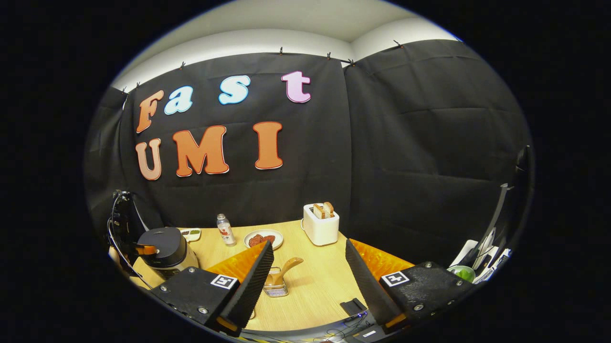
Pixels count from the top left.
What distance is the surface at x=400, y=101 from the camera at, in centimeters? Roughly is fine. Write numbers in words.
sixty-eight centimetres
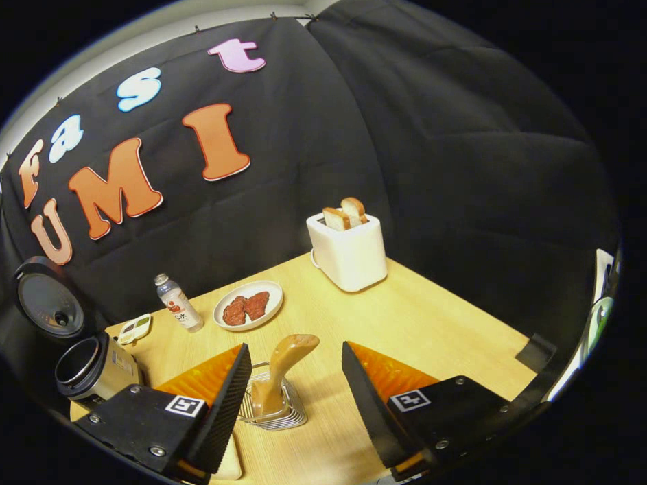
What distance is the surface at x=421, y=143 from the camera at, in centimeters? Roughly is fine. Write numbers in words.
sixty-three centimetres
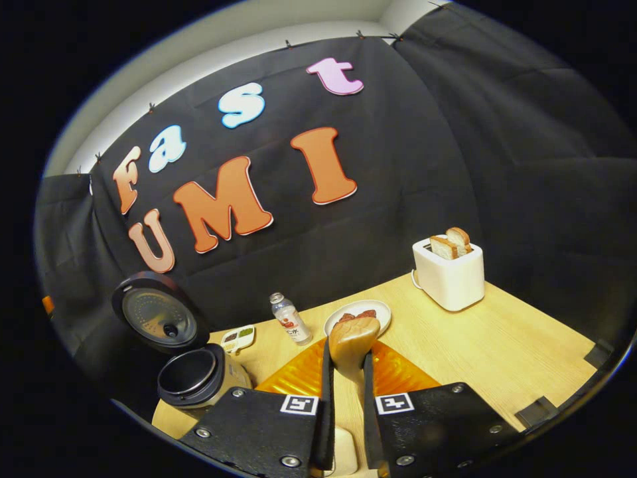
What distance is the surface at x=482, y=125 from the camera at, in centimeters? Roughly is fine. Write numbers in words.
fifty centimetres
